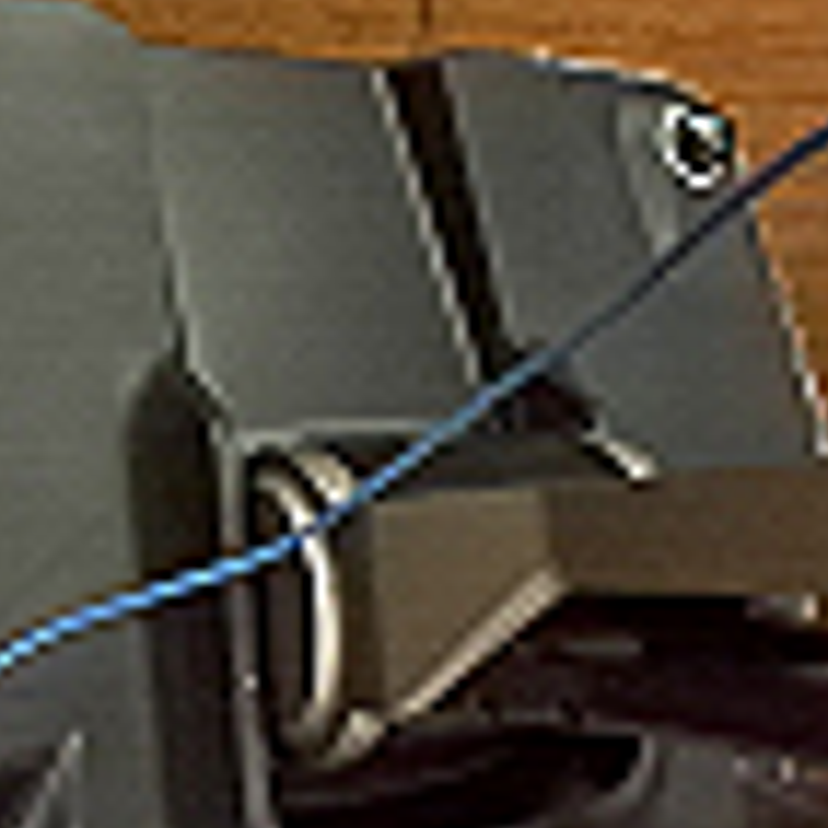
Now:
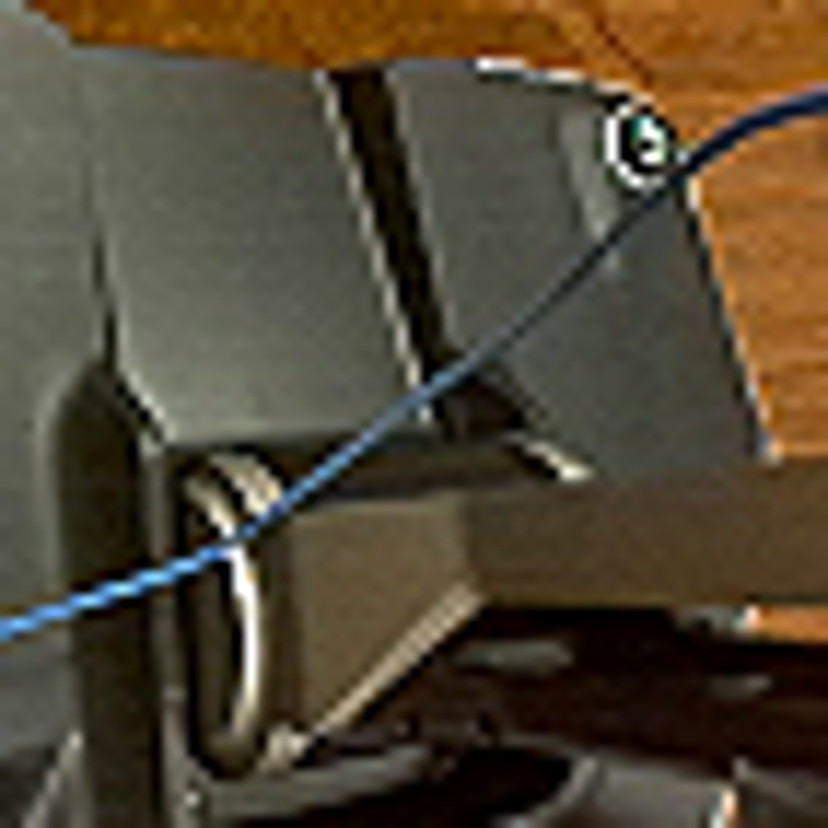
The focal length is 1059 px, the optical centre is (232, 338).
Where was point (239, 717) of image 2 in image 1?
[312, 705]
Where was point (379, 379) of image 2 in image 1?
[437, 371]
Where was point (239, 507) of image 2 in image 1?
[310, 495]
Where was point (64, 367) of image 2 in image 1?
[135, 365]
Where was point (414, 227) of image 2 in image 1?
[472, 225]
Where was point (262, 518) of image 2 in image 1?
[340, 506]
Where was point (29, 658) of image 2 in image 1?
[107, 646]
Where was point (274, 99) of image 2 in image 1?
[333, 99]
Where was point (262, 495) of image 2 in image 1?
[333, 483]
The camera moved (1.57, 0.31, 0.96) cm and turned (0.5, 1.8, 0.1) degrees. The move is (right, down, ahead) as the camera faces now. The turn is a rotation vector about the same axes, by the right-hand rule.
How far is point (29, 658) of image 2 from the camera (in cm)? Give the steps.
In image 1: (107, 646)
Lens distortion: small
Without the rotation = (107, 646) rotated by (-0.5, -1.8, -0.1) degrees = (73, 658)
Disparity in x = 73 - 29 = 44 px
Pixels from centre = 73 - 232 = -159 px
Depth = (focal length · move right - pixels from centre · move ahead) / disparity = (1059 · 1.57 - (-159) · 0.96) / 44 = (1662.63 - (-152.64)) / 44 = 1815.27 / 44 = 41.3 cm
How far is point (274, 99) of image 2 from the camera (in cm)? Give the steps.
In image 1: (333, 99)
Lens distortion: small
Without the rotation = (333, 99) rotated by (-0.5, -1.8, -0.1) degrees = (299, 109)
Disparity in x = 299 - 274 = 25 px
Pixels from centre = 299 - 232 = 67 px
Depth = (focal length · move right - pixels from centre · move ahead) / disparity = (1059 · 1.57 - 67 · 0.96) / 25 = (1662.63 - 64.32) / 25 = 1598.31 / 25 = 63.9 cm
